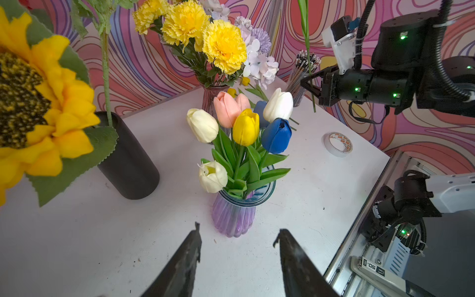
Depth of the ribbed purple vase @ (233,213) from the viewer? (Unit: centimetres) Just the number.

31.8

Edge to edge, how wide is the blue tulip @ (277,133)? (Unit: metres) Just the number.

0.030

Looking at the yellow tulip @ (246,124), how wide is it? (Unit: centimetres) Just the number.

3.2

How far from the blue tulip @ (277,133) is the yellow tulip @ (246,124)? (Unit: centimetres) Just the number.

3.7

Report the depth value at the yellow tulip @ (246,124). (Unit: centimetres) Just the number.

19.1

